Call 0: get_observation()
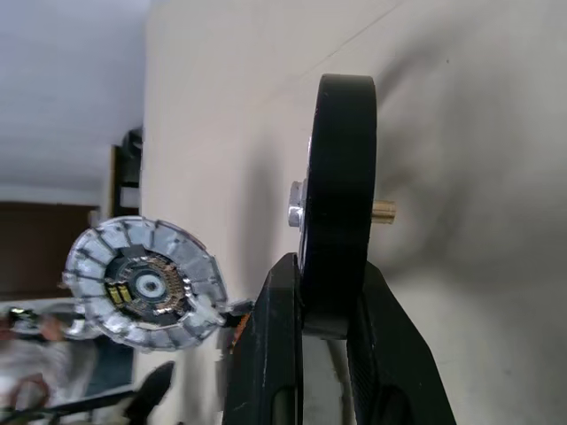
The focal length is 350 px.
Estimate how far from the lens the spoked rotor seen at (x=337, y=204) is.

about 69 mm

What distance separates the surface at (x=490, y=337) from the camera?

about 105 mm

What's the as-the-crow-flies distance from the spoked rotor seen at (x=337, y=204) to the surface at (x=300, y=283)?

about 20 mm

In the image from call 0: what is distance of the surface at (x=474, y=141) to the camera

about 114 mm

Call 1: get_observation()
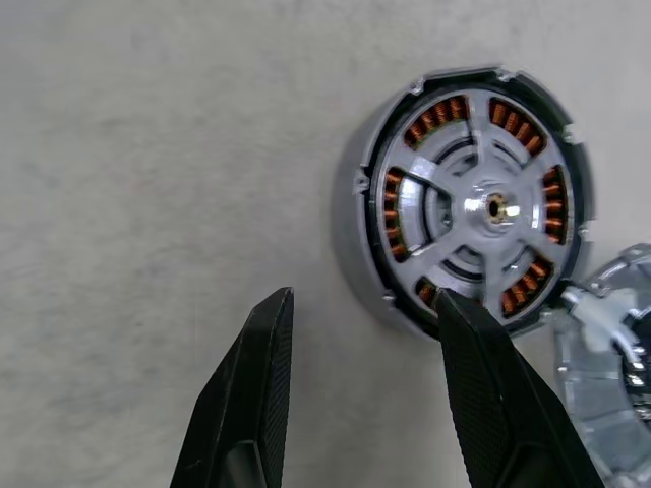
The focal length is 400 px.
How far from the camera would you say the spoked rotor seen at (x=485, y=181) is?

about 126 mm

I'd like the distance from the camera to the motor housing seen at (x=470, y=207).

about 124 mm

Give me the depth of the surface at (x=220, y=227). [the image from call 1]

about 117 mm

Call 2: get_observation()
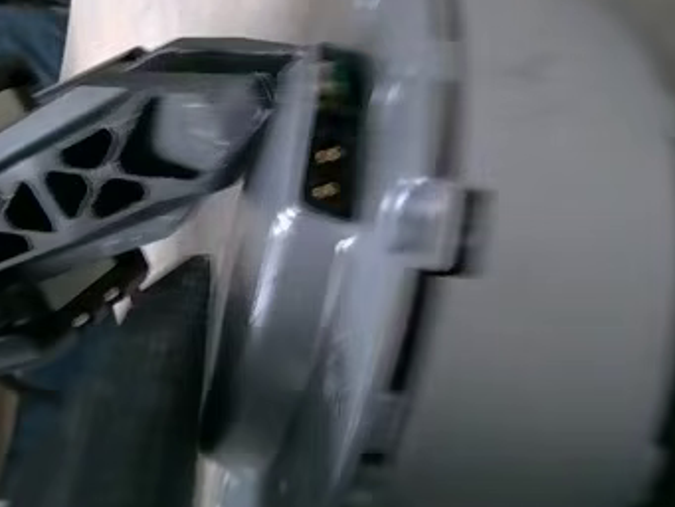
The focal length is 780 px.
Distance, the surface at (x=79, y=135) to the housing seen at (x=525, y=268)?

about 70 mm

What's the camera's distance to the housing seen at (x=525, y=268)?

about 66 mm

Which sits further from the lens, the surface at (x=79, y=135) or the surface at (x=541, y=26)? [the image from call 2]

the surface at (x=79, y=135)

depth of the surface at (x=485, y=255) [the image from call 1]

about 127 mm

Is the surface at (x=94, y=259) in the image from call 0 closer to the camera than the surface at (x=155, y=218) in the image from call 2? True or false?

false

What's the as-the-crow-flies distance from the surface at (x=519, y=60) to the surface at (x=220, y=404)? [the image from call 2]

about 45 mm

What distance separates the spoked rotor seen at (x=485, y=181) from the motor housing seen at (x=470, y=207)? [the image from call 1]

about 10 mm

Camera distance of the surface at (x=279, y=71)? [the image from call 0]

about 237 mm

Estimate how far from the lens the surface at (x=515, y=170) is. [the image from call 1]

about 131 mm

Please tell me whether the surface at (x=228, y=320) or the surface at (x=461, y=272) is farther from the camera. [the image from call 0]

the surface at (x=228, y=320)

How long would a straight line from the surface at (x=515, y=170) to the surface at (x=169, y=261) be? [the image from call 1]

about 111 mm

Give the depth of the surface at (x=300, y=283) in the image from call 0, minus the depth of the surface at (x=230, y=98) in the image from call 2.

-27 mm

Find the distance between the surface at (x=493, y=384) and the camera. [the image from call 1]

about 67 mm

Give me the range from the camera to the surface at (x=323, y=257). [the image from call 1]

about 128 mm

